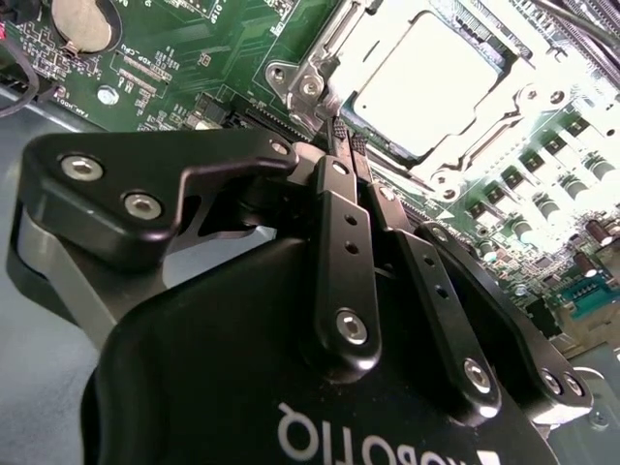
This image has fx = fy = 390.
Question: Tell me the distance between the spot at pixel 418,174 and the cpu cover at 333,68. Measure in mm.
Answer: 58 mm

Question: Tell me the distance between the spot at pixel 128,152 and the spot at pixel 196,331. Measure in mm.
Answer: 43 mm

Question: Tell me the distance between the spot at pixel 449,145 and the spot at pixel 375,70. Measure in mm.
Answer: 45 mm

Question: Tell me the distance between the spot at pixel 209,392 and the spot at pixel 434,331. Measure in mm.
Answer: 48 mm

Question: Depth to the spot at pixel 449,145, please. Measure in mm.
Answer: 157 mm

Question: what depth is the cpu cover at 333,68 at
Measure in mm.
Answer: 139 mm

